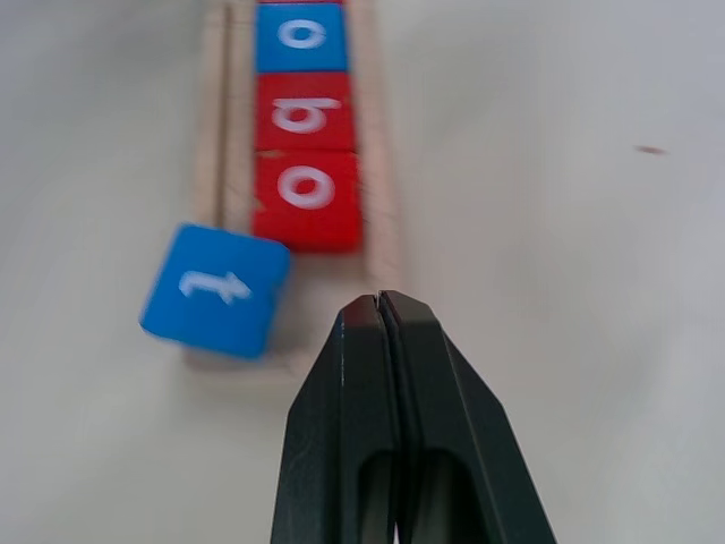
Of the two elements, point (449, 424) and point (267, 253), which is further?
point (267, 253)

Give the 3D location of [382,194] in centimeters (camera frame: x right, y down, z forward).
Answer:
(0.8, -2.4, 14.0)

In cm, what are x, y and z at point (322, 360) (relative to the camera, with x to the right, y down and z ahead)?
(-0.6, 1.5, 7.3)

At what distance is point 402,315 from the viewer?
0.078 meters

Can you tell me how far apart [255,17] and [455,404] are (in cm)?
15.1

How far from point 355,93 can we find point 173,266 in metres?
0.079

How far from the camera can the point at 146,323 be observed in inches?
4.28

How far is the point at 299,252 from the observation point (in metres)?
0.128

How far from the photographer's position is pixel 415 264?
0.430ft

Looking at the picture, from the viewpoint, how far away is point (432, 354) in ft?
0.228

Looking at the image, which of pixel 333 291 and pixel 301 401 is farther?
pixel 333 291

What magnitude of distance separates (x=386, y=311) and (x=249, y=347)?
0.041 m

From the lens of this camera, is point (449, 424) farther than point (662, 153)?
No

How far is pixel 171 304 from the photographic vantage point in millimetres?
110

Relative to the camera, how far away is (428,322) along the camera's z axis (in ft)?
0.249

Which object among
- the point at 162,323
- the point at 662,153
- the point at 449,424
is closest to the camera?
the point at 449,424

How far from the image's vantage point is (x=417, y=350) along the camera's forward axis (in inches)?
2.74

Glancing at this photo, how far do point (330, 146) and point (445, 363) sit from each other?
8.6cm

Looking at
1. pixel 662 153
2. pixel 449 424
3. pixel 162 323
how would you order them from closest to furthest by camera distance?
pixel 449 424
pixel 162 323
pixel 662 153

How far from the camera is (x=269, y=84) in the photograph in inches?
5.64

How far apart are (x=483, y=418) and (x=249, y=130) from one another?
0.378ft

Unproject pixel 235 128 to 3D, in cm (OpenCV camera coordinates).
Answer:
(-3.9, -4.6, 14.4)
